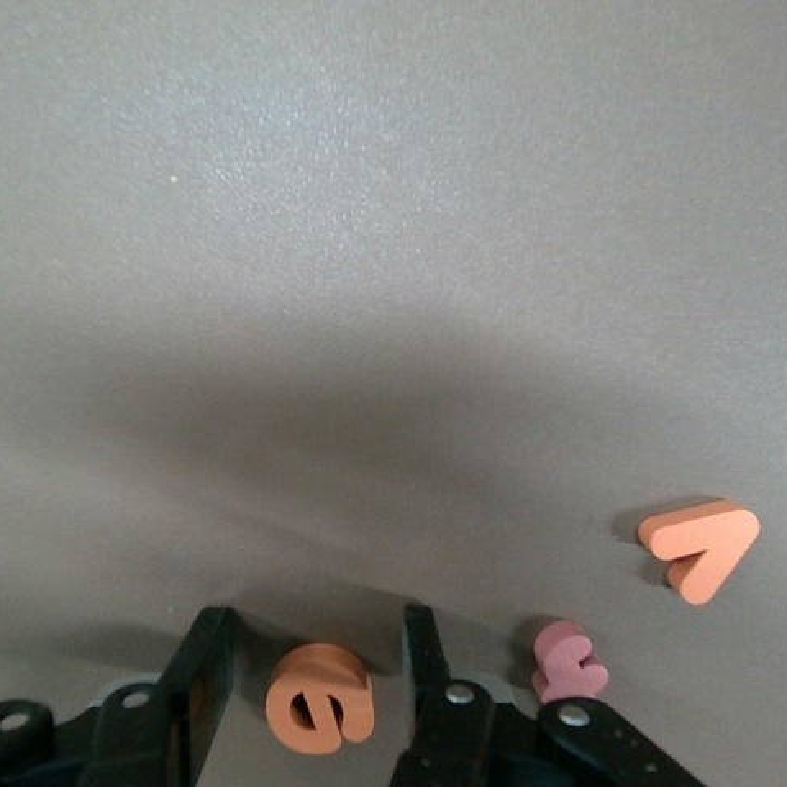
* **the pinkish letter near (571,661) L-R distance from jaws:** 6 centimeters to the right
